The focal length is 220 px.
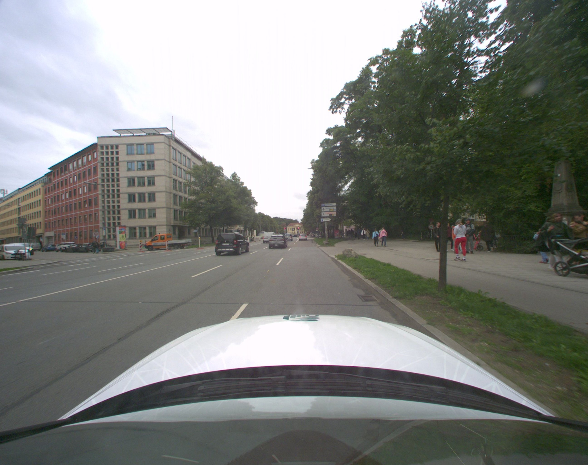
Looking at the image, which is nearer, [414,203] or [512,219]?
[414,203]

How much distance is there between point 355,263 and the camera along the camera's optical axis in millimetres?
9524

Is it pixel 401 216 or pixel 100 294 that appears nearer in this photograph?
pixel 100 294

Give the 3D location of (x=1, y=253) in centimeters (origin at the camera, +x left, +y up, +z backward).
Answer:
(3259, -240, -2414)

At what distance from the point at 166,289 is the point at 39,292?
11.6ft

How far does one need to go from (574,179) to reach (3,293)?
68.4ft

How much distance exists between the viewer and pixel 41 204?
5890 centimetres

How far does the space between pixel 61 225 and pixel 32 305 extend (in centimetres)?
6873

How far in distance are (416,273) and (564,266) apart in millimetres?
3461

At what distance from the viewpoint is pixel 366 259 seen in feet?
36.2

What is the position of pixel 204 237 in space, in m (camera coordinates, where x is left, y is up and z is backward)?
(24.36, -1.59, -57.50)

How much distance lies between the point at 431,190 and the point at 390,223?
25.0 metres

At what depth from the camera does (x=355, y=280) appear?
7.09m

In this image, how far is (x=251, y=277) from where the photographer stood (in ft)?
25.4

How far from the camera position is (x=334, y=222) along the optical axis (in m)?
34.0

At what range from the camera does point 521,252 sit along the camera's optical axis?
10.9 meters

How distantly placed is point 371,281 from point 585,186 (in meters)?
11.4

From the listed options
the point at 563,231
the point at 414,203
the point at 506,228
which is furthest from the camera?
the point at 506,228

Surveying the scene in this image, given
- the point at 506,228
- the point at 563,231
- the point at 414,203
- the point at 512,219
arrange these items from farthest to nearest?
the point at 506,228 → the point at 512,219 → the point at 563,231 → the point at 414,203

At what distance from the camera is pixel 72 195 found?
48557mm

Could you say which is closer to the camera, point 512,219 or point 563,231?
point 563,231

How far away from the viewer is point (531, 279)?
5440mm

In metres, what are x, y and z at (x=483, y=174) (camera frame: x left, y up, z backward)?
(-3.45, 1.03, -4.10)
